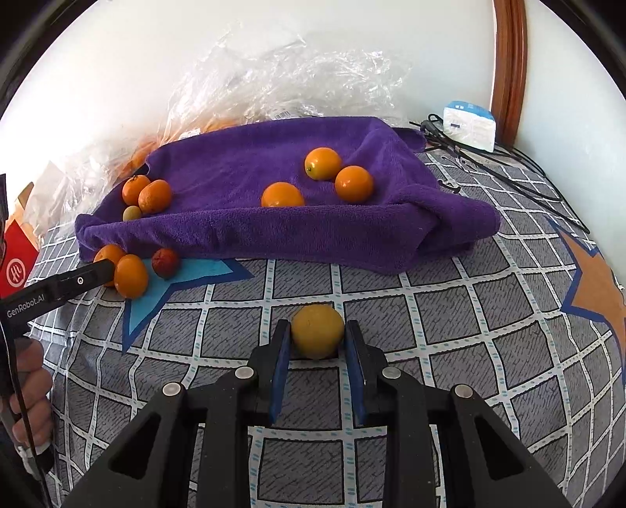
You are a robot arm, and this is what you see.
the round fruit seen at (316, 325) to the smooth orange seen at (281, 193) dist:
10 cm
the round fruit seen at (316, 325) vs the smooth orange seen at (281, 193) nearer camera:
the round fruit
